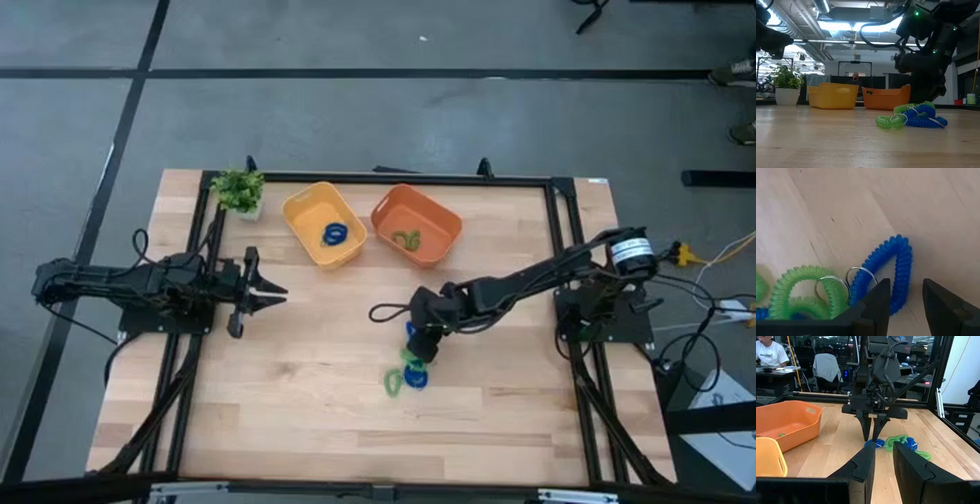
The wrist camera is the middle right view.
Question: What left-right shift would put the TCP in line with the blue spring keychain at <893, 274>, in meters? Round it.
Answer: 0.01 to the left

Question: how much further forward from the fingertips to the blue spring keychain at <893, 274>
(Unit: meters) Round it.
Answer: 0.01

